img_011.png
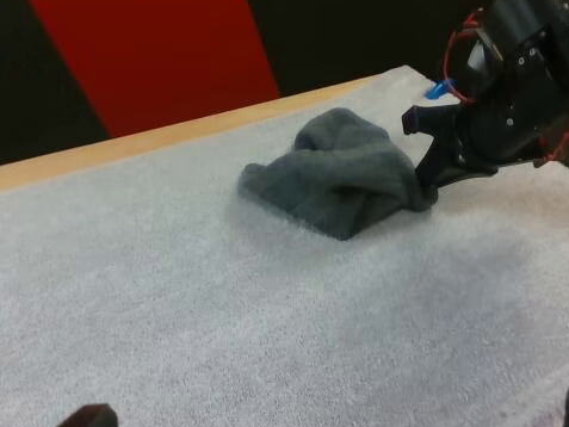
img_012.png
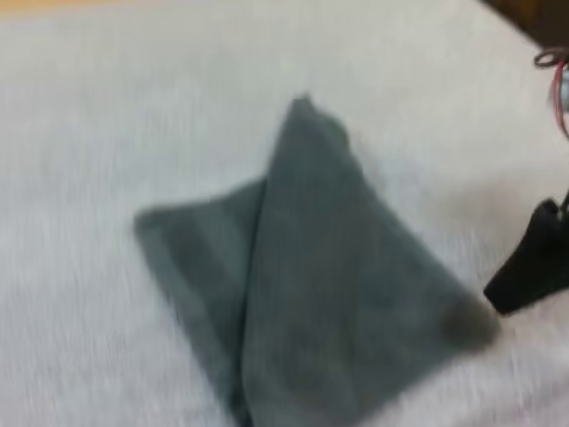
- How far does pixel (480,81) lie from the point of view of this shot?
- Relative to the camera, pixel (480,81) sits at a depth of 65.5 centimeters.
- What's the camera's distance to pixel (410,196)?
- Seen from the camera, pixel (410,196) lies at a depth of 54.6 centimeters.
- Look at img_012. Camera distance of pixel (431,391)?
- By my estimate, pixel (431,391) is 42.7 centimeters from the camera.
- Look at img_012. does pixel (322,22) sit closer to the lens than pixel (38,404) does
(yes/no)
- No.
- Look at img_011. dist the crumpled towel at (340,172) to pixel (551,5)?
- The distance of the crumpled towel at (340,172) from pixel (551,5) is about 24.5 centimeters.
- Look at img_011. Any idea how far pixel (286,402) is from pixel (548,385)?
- As the crow flies, pixel (286,402) to pixel (548,385) is 18.9 centimeters.
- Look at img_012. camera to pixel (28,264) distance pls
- The distance from the camera to pixel (28,264) is 45.1 centimeters.
